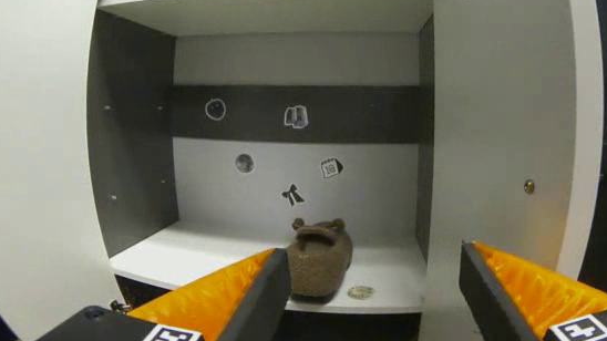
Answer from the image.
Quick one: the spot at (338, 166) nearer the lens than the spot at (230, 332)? No
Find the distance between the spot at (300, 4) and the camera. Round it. About 42 centimeters
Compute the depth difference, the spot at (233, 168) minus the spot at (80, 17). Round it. About 35 centimeters
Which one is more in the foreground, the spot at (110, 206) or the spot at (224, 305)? The spot at (224, 305)
